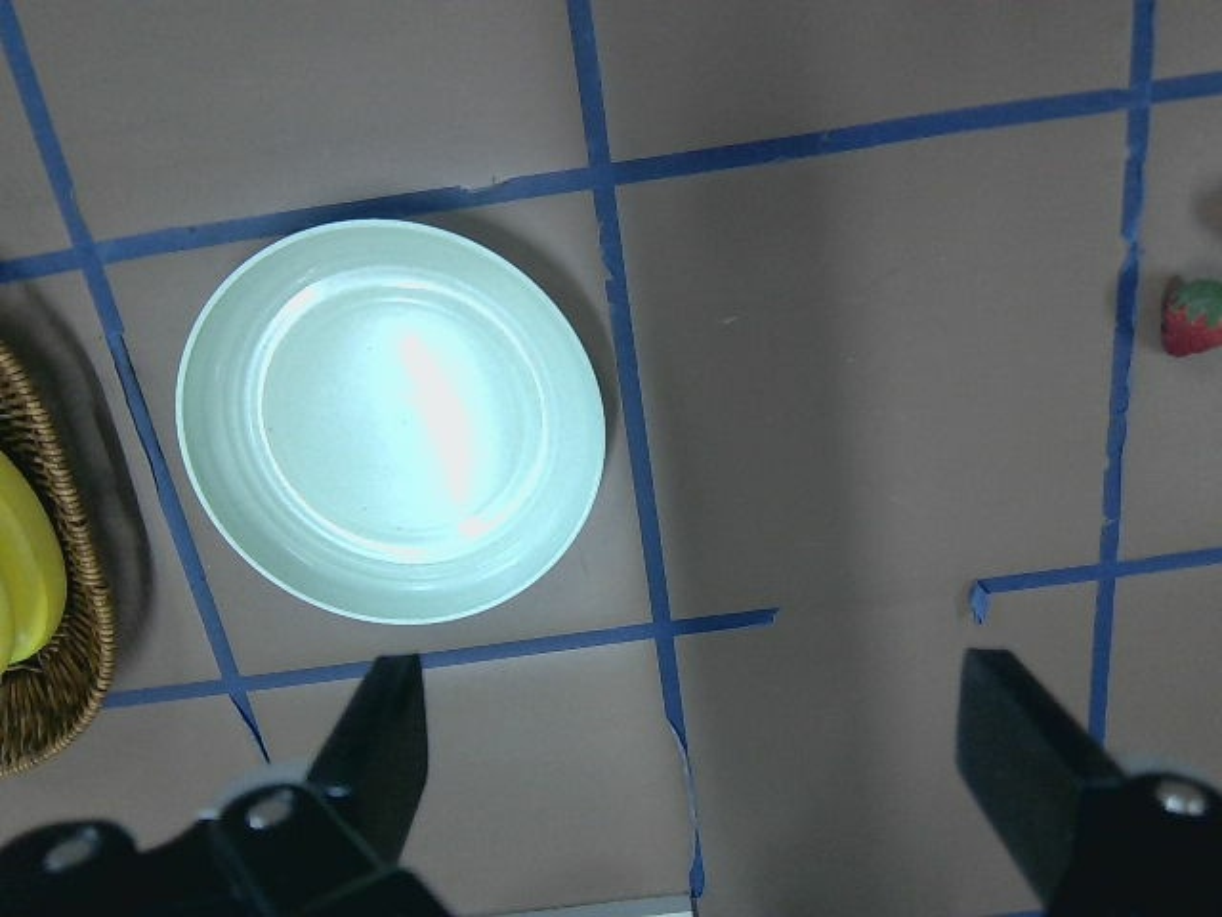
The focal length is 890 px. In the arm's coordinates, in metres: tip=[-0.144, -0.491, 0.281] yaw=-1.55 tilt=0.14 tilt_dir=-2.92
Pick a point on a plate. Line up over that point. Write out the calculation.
Plate: at (392, 438)
Where the gripper would land: (645, 339)
Gap right in the picture ≈ -0.124 m
Gap up in the picture ≈ -0.044 m
Picture right, in the arm's axes = (cos(yaw), sin(yaw)) = (cos(-1.55), sin(-1.55)) = (0.021, -1.000)
Picture up, in the arm's axes = (-sin(yaw), cos(yaw)) = (1.000, 0.021)
Move = gap right · picture right + gap up · picture up = -0.124 · (0.021, -1.000) + (-0.044) · (1.000, 0.021) = (-0.047, 0.123) m
Target = tip + move = (-0.144, -0.491) + (-0.047, 0.123) = (-0.191, -0.368) m
Length of the move = √((-0.047)² + 0.123²) = 0.132 m
Lined up before moving (within 0.02 m)? 0.132 ≥ 0.02, so no
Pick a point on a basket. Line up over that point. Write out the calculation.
Basket: at (52, 692)
Where the gripper would land: (645, 339)
Gap right in the picture ≈ -0.314 m
Gap up in the picture ≈ -0.177 m
Picture right, in the arm's axes = (cos(yaw), sin(yaw)) = (cos(-1.55), sin(-1.55)) = (0.021, -1.000)
Picture up, in the arm's axes = (-sin(yaw), cos(yaw)) = (1.000, 0.021)
Move = gap right · picture right + gap up · picture up = -0.314 · (0.021, -1.000) + (-0.177) · (1.000, 0.021) = (-0.184, 0.310) m
Target = tip + move = (-0.144, -0.491) + (-0.184, 0.310) = (-0.328, -0.181) m
Length of the move = √((-0.184)² + 0.310²) = 0.360 m
Lined up before moving (within 0.02 m)? 0.360 ≥ 0.02, so no
